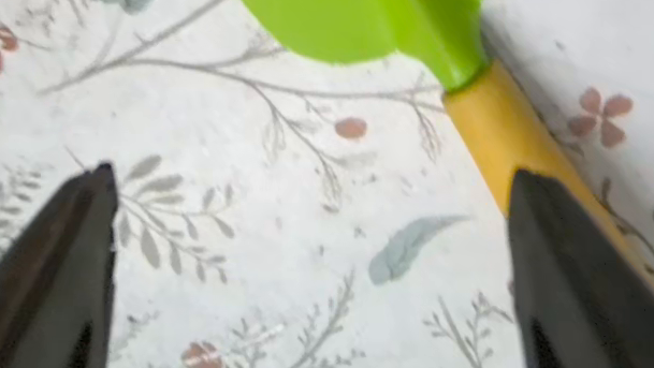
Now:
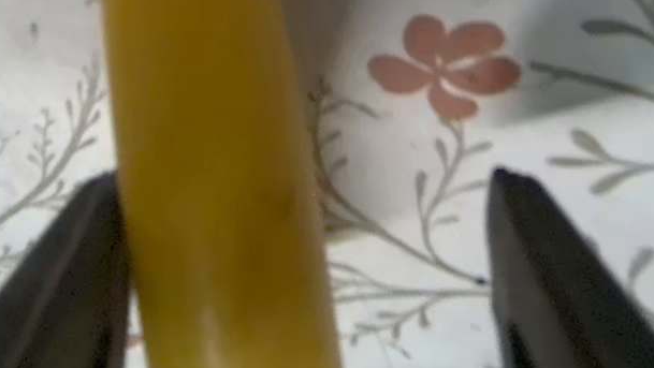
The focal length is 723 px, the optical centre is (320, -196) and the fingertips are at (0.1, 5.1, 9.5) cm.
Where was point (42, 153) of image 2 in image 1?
[307, 336]
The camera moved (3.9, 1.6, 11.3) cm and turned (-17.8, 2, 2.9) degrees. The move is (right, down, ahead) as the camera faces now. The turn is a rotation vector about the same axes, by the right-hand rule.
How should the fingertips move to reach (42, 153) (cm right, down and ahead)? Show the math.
Same point in image 1: (307, 336)
Lens distortion: small
With the camera's turn undone = (307, 336) rotated by (17.8, -2, -2.9) degrees = (303, 47)
Shift in x = 303 - 42 = 261 px
Pixels from centre = 303 - 320 = -17 px
Depth = (focal length * move right - pixels from centre * move ahead) / shift = (723 * 3.9 - (-17) * 11.3) / 261 = (2819.7 - (-192.1)) / 261 = 3011.8 / 261 = 11.5 cm
Right of the camera ≈ -4.4 cm
Down from the camera ≈ 5.2 cm
From the fingertips = (right, down, depth) - fingertips = (-4.4, 5.2, 11.5) - (0.1, 5.1, 9.5) = (-4.5, 0.1, 2.0) cm
Would the fingertips close on that exact spot? no
